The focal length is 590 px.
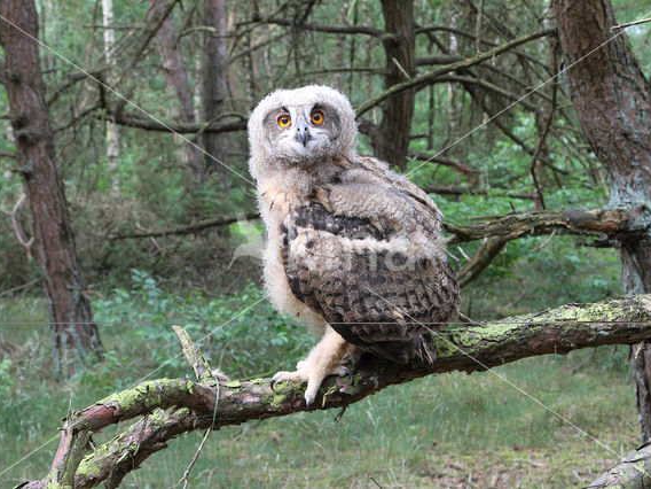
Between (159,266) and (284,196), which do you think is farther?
(159,266)

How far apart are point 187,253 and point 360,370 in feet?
22.8

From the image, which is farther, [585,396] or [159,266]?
[159,266]

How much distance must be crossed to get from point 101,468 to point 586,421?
468cm

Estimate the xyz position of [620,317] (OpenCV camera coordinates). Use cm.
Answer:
(123, 30, 245)

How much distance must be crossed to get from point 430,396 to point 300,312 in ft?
12.0

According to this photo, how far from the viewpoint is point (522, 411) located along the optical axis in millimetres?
5374

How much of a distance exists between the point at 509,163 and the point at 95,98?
5.78 m

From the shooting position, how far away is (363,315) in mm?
2108

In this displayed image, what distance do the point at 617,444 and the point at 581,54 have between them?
10.8ft

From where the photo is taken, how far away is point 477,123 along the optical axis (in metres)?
6.71

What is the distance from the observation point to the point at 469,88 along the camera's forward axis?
6.62 m

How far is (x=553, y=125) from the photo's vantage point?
4.82m

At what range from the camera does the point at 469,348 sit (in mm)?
2432

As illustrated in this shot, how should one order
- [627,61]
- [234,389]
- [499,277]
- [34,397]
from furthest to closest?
[499,277]
[34,397]
[627,61]
[234,389]

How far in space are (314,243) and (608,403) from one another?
4646 millimetres

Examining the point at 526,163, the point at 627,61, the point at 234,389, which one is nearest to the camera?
the point at 234,389

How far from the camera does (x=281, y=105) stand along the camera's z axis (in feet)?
7.93

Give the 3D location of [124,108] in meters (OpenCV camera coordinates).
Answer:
(-2.36, -1.59, 6.90)

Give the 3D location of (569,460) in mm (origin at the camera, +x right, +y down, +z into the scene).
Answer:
(1872, 1660, 4531)

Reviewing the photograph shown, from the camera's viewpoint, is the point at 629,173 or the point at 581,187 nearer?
the point at 629,173

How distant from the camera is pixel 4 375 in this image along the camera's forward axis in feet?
16.7

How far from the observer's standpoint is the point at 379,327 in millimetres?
2104
